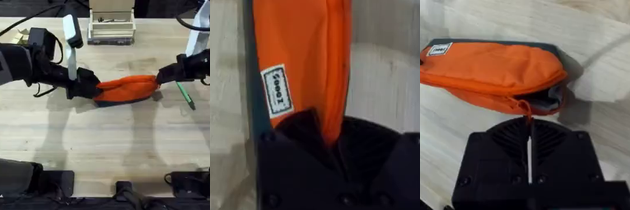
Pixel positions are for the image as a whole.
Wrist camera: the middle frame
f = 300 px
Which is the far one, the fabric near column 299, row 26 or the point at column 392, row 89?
The point at column 392, row 89.

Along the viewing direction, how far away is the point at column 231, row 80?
25.9 cm.

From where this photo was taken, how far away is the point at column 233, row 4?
28.1 cm.

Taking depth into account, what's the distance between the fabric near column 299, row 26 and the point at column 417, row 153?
10.9 cm.

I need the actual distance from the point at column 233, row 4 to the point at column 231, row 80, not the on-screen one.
7.9 cm.

